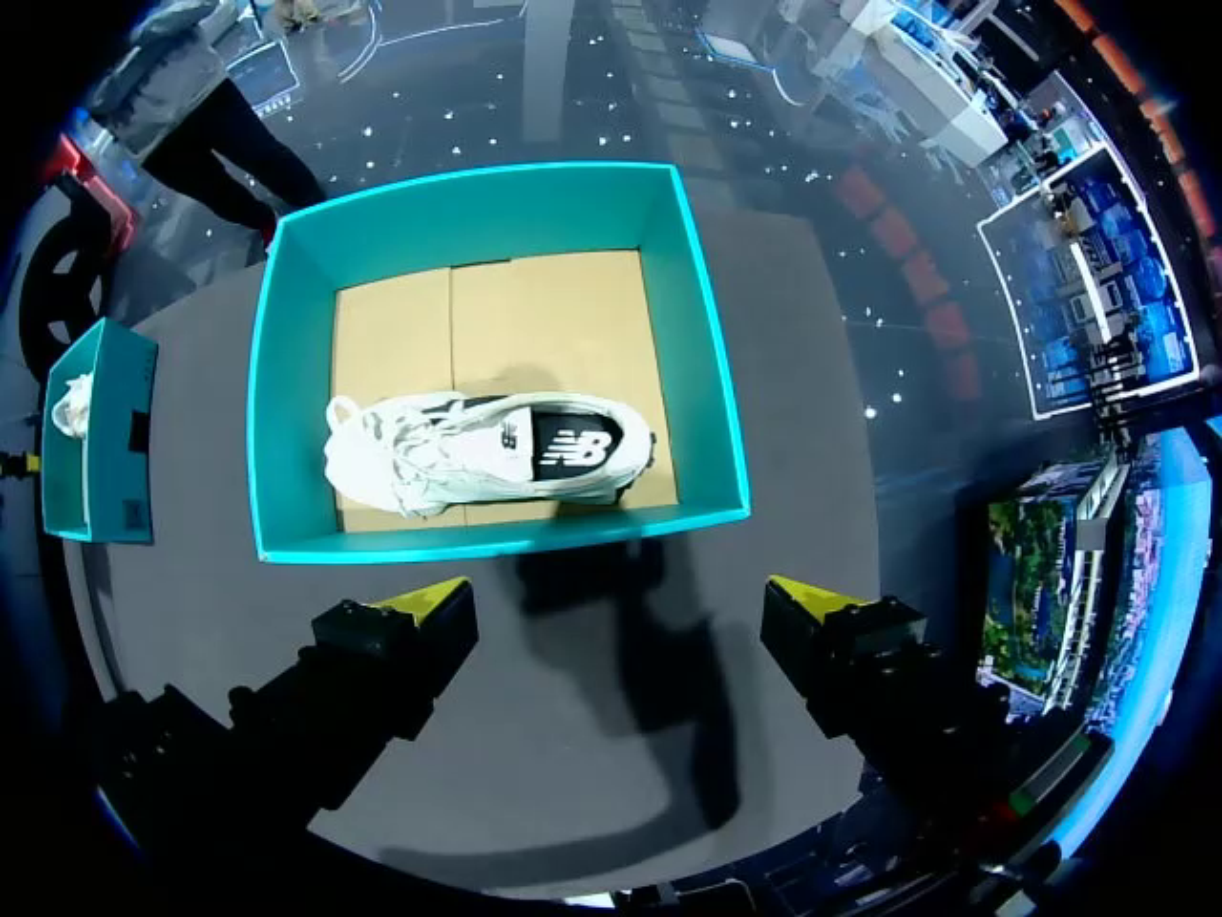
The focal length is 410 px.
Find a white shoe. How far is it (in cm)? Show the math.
Pixel: (485, 447)
Endpoints: (487, 399), (493, 503)
Apparent size = sqrt((493 - 487)^2 + (503 - 399)^2) = 104 px
True size: about 7.7 cm
Depth = focal length * true size / apparent size = 410 * 7.7 / 104 = 30.4 cm
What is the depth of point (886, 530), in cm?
52.0
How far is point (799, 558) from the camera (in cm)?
42.2
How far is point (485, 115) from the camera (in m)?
0.432
